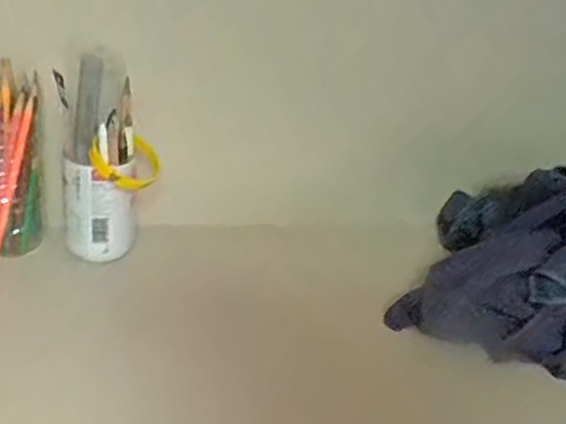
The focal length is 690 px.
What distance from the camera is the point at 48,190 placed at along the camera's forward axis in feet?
2.252

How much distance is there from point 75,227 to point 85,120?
99 mm

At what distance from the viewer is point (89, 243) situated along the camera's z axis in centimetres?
63.9

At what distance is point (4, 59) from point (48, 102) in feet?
0.177

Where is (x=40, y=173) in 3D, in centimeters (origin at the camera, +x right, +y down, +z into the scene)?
(-23.9, -3.8, 67.5)

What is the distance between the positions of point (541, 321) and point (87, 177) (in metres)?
0.406

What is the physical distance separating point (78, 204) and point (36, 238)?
8.6 cm

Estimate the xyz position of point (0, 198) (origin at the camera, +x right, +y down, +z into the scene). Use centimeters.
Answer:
(-26.0, -1.2, 63.3)

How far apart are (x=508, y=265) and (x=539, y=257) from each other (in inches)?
1.01

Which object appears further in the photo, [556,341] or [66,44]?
[66,44]

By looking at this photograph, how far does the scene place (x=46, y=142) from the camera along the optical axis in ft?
2.168

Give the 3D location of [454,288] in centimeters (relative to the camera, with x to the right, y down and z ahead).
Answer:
(14.7, 6.6, 59.9)

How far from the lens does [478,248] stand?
592 mm

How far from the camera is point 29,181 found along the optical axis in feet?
2.107

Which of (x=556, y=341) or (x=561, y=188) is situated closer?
(x=556, y=341)

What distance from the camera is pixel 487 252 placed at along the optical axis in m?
0.588

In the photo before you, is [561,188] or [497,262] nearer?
[497,262]

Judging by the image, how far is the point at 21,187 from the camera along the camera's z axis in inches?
25.12

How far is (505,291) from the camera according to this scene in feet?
1.940

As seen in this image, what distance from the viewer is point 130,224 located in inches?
26.42
